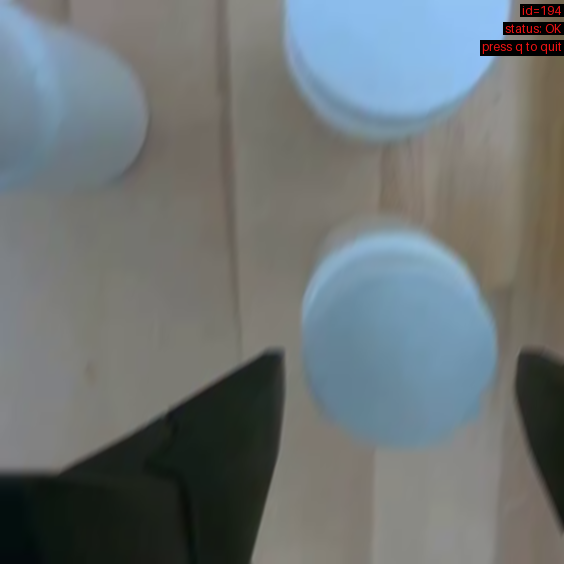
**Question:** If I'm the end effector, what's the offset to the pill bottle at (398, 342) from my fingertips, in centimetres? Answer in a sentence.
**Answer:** Along the gripper's own axes, the pill bottle at (398, 342) is offset from the fingertips by 0.2 centimetres left, 1.3 centimetres up and 1.3 centimetres back.

